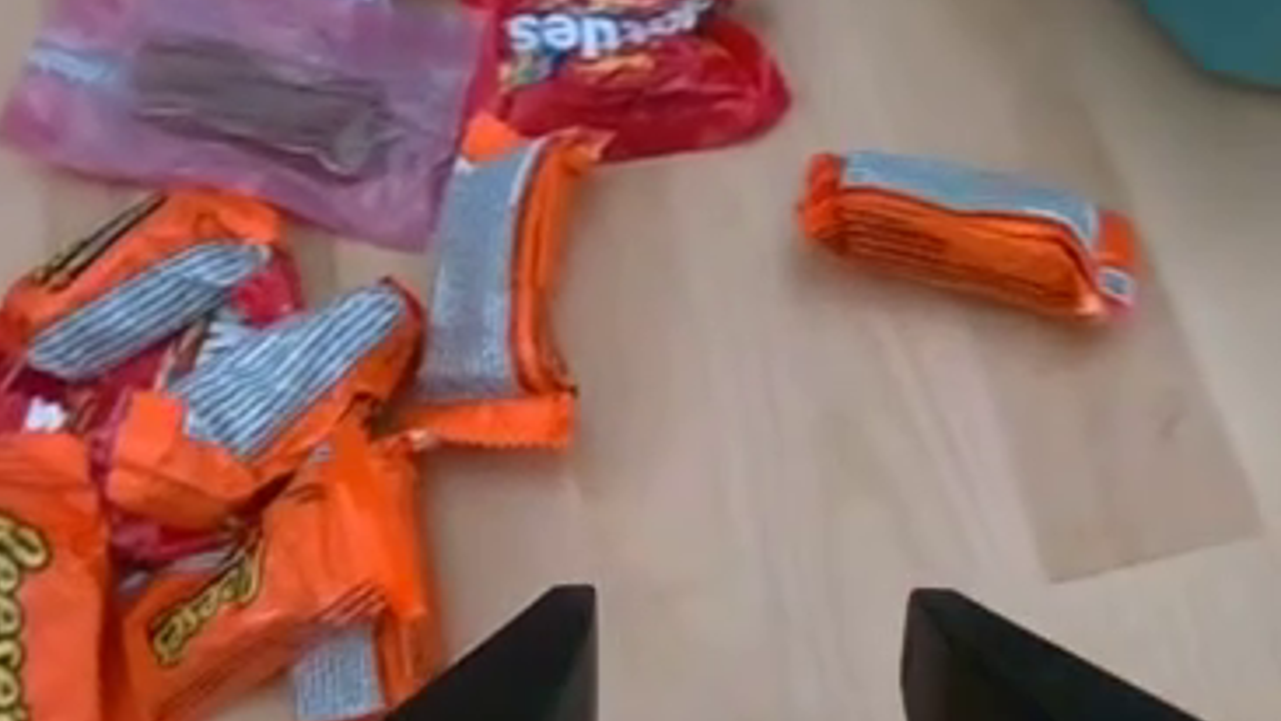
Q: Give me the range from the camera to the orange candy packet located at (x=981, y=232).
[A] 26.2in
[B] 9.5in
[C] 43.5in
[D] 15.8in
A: B
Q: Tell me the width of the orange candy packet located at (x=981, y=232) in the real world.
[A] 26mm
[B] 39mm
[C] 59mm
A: A
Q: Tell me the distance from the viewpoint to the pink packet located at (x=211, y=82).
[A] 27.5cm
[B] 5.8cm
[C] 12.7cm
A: A
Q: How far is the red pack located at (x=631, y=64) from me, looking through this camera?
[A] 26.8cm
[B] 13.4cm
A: A
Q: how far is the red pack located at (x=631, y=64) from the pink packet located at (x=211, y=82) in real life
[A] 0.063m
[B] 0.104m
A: B
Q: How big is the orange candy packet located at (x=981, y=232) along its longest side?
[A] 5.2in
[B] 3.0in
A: B
